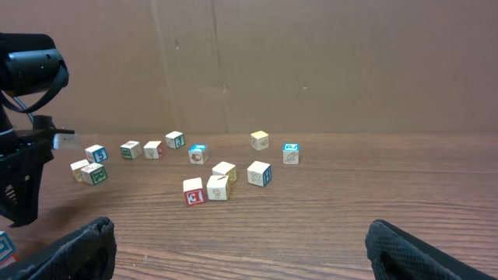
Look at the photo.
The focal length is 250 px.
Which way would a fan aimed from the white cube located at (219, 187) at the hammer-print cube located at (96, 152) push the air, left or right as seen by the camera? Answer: left
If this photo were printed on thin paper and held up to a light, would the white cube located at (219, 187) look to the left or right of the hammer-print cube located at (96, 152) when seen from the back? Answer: left
